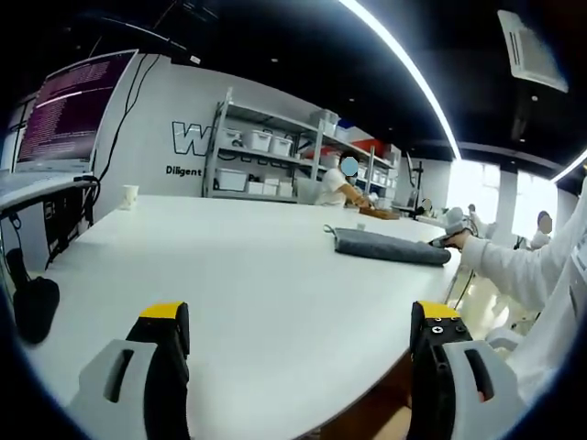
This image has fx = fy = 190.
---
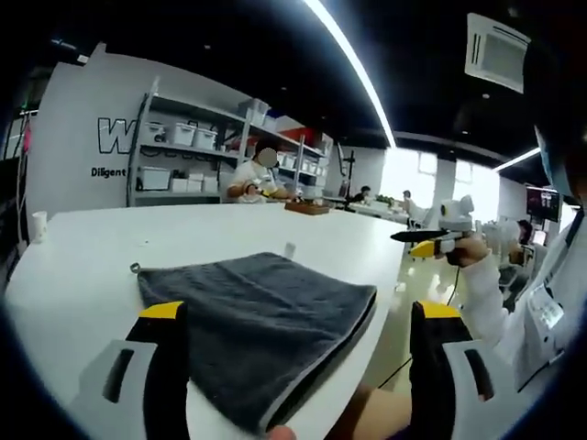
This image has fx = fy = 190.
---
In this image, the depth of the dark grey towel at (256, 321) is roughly 248 millimetres.
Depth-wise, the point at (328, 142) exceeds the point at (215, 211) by 4368 millimetres.
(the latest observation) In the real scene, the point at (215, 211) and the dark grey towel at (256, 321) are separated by 899 millimetres, point to point.
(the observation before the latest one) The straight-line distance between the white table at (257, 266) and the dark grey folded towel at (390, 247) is 321 millimetres.
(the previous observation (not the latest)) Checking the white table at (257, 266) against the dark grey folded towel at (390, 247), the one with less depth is the white table.
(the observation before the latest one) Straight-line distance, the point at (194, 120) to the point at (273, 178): 1540 millimetres.
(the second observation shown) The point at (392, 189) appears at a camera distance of 5400 millimetres.
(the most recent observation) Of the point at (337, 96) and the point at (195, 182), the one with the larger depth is the point at (337, 96).
